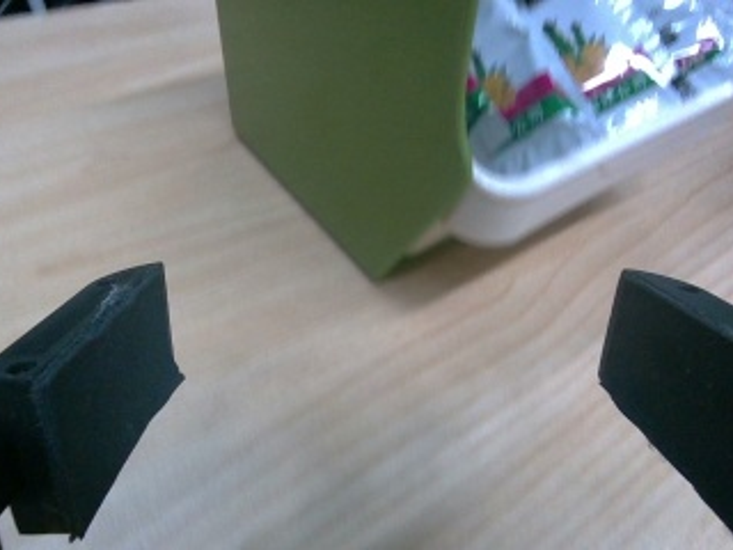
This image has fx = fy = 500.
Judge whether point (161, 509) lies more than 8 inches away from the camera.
nope
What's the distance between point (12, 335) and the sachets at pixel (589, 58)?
8.2 inches
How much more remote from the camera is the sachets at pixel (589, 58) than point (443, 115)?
1.8 inches
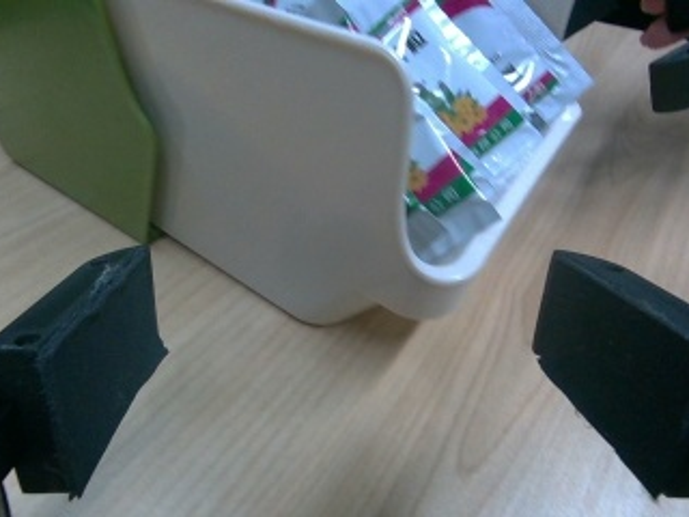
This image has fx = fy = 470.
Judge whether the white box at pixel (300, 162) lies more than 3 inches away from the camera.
yep
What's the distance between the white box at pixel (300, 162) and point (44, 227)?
6.1 inches
